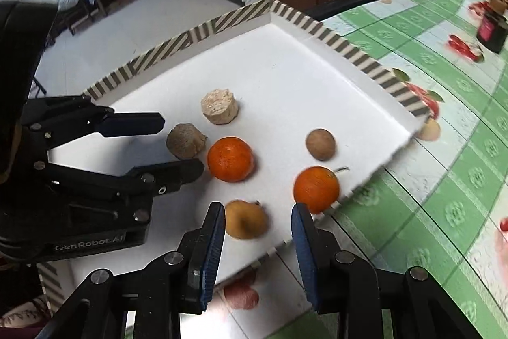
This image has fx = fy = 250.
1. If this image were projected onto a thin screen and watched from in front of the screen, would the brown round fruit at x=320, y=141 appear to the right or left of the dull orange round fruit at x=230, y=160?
right
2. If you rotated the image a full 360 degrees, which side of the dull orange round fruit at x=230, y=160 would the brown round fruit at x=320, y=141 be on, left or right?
right
